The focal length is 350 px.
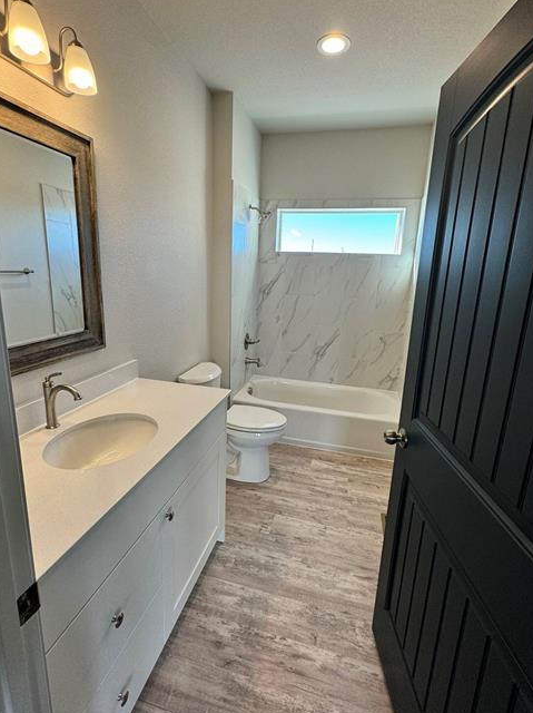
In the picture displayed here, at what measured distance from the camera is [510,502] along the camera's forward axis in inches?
26.4

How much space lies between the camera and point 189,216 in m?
2.21

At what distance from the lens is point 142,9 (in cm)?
155

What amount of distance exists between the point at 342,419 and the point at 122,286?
1.98 meters

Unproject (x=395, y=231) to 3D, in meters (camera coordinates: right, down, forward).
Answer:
(1.15, -1.13, 3.10)

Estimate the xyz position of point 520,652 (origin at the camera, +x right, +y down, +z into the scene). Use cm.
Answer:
(44, 51, 63)

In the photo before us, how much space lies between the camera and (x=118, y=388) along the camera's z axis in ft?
5.45

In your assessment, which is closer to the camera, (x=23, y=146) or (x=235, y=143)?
(x=23, y=146)

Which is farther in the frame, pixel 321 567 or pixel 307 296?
pixel 307 296

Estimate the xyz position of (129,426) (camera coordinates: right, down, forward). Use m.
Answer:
(-0.56, 0.28, 1.43)

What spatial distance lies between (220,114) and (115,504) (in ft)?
8.32

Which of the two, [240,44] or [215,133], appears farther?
[215,133]

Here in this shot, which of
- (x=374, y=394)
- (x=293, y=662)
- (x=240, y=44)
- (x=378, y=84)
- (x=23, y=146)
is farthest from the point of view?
(x=374, y=394)

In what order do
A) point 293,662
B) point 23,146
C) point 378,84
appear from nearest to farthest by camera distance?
1. point 23,146
2. point 293,662
3. point 378,84

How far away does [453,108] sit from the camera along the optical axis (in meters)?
0.96

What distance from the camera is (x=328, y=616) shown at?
1563mm

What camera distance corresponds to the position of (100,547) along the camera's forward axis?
2.88ft

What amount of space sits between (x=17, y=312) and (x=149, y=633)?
45.8 inches

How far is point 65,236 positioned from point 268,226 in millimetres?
2324

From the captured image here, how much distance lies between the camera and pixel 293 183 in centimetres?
314

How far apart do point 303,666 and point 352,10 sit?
2.75 meters

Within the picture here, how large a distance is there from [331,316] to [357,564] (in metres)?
2.10

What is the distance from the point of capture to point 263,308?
3509 mm
